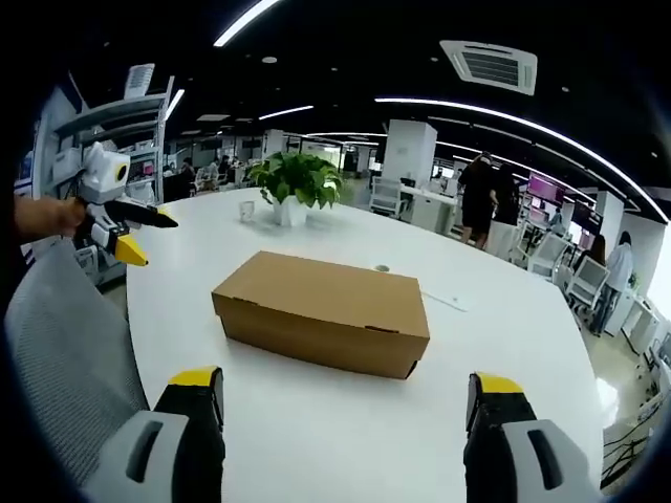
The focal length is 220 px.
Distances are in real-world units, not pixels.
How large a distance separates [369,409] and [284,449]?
0.386ft

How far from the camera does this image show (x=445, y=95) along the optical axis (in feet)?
8.78

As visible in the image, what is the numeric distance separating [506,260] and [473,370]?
2.63 meters

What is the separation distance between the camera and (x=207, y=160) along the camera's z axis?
193.10 inches

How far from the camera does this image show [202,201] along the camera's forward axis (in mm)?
1242

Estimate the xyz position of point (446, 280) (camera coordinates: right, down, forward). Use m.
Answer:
(0.291, 0.031, 0.591)

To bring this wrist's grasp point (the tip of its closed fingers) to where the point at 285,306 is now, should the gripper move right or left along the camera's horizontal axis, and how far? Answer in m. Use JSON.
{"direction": "left", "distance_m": 0.086}

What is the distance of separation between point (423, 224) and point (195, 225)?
2.96 m

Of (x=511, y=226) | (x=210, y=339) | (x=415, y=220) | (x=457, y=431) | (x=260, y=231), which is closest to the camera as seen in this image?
(x=457, y=431)

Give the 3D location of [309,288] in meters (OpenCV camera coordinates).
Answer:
(-0.050, 0.027, 0.312)

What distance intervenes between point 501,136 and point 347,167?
4397mm

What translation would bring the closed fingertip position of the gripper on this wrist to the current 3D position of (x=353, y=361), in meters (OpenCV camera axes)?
(0.001, 0.068, 0.155)

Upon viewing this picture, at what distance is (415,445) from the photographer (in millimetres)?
192

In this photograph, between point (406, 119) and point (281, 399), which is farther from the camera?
point (406, 119)

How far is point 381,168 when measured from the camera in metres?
5.46

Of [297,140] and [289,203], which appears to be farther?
[297,140]

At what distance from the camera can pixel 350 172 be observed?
5774 millimetres

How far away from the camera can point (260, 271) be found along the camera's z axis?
1.102 ft

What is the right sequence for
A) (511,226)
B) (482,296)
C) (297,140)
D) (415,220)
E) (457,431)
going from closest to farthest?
1. (457,431)
2. (482,296)
3. (511,226)
4. (415,220)
5. (297,140)

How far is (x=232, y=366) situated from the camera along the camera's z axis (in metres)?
0.27

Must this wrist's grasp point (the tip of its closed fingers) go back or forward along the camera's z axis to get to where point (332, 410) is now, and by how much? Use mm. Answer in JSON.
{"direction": "forward", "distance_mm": 107}

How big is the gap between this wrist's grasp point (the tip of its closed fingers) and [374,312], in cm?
15.3

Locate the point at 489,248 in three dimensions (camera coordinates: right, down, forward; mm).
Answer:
(1812, -262, 2359)

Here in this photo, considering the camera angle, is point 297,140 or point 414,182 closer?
point 414,182

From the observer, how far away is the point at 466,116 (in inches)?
139.52

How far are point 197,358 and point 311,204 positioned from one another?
0.67 metres

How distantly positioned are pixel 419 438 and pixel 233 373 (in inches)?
10.26
